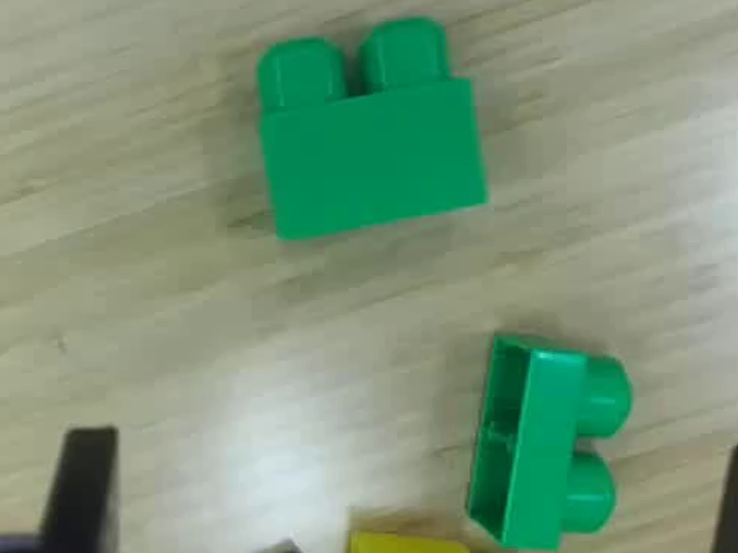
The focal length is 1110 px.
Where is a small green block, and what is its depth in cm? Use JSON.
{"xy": [372, 152], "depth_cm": 32.6}
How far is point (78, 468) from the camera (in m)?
0.14
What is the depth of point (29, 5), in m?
0.35
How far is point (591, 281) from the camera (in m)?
0.36
